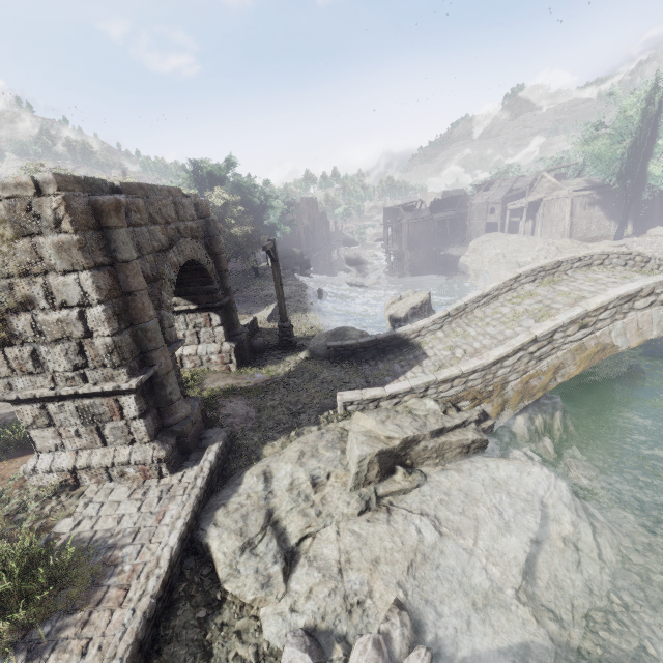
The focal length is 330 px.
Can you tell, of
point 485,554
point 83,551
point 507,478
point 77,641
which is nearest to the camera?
point 77,641

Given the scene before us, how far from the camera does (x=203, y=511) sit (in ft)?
21.6

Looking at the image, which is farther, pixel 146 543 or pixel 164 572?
pixel 146 543

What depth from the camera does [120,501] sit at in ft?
21.9

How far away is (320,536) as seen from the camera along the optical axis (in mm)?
6379

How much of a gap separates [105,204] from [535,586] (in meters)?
10.6

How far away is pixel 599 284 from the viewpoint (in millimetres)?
10922

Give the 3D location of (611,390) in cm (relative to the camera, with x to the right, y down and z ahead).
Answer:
(1070, 223, 1266)

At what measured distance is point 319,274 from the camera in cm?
4966

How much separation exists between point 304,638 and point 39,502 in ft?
19.3

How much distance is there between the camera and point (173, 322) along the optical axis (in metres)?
8.30

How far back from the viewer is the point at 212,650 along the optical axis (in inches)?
185

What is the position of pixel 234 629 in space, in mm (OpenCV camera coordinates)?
(-1456, 4478, 4984)

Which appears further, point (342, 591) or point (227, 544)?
point (227, 544)

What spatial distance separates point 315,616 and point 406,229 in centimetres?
6855

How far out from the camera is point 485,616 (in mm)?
5586

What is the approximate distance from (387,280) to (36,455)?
124 ft

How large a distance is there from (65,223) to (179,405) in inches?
169

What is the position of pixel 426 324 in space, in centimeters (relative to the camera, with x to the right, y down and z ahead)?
(361, -26, 1262)

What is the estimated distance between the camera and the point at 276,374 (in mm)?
12500

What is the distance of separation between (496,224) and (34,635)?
6145cm

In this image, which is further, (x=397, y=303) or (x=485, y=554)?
(x=397, y=303)

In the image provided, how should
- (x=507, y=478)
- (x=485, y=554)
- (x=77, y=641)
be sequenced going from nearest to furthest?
(x=77, y=641) < (x=485, y=554) < (x=507, y=478)
